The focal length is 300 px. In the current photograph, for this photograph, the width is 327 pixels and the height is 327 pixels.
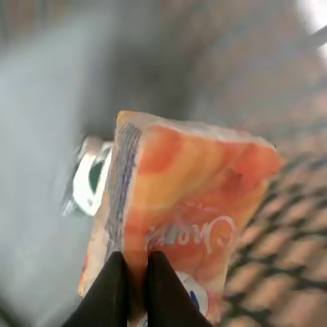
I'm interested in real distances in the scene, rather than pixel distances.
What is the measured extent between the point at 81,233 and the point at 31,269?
0.054 metres

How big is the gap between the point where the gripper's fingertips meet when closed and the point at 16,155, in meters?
0.207

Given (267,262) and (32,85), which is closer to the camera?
(267,262)

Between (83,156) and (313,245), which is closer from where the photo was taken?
(313,245)

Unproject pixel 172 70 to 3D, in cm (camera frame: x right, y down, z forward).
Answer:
(0.8, -10.1, 32.4)

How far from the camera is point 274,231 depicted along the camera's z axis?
0.782 ft

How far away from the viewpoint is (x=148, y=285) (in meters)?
0.074

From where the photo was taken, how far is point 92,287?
7.1 cm

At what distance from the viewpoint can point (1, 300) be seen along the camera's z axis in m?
0.242

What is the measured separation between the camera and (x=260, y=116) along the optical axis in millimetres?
304

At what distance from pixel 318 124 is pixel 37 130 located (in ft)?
0.819

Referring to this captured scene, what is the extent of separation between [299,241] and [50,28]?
0.901ft

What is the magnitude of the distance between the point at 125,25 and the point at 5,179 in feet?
0.637

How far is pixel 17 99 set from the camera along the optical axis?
25.9 cm

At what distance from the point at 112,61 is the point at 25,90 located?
0.093 metres

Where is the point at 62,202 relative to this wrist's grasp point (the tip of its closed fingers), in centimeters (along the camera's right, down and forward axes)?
(-8.5, 0.3, 17.6)

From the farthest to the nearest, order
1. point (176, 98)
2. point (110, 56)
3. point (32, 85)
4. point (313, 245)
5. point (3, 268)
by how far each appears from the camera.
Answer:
point (176, 98), point (110, 56), point (32, 85), point (3, 268), point (313, 245)

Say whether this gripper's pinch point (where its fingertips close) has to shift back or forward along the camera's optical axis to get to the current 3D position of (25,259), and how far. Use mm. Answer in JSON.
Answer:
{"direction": "forward", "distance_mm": 158}

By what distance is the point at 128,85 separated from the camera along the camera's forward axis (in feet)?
1.013

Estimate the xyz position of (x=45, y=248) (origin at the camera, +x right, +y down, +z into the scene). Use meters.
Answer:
(-0.109, 0.078, 0.261)

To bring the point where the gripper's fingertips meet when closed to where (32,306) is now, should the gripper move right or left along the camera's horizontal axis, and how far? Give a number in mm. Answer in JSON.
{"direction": "left", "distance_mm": 107}

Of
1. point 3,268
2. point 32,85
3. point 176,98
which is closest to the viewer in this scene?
point 3,268

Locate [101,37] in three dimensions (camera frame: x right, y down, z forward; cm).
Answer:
(-6.4, -12.8, 29.3)

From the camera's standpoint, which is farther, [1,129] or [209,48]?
[209,48]

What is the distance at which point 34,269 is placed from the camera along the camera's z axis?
10.06 inches

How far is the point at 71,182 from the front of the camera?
260 millimetres

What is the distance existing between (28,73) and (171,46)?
14.8 centimetres
